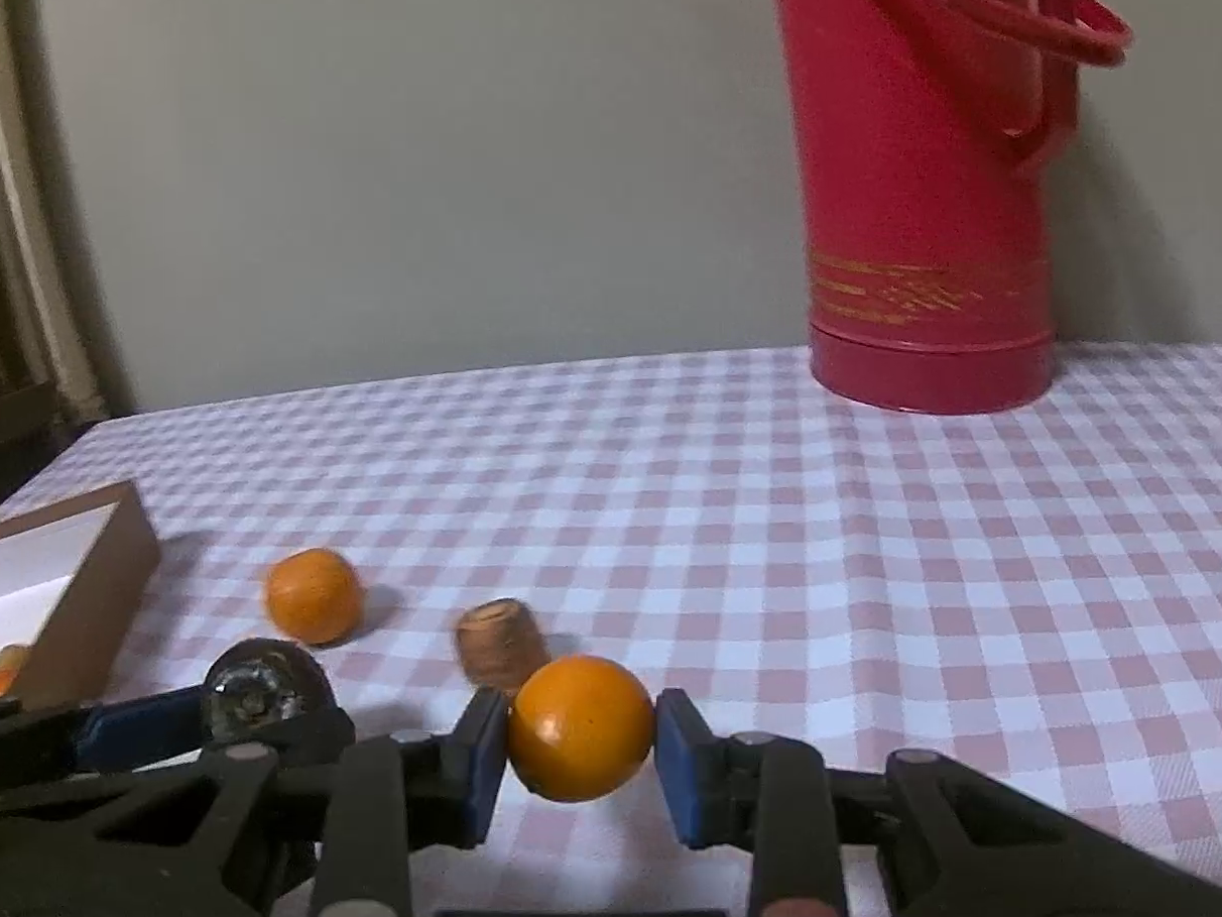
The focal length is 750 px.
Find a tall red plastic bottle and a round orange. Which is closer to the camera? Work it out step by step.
Tall red plastic bottle: at (939, 44), depth ≈ 26.6 cm
Round orange: at (586, 718), depth ≈ 13.4 cm
Compare the depths: 13.4 < 26.6
Closer to the camera: round orange
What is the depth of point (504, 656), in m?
0.225
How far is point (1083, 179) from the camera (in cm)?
38.6
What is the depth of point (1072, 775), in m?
0.163
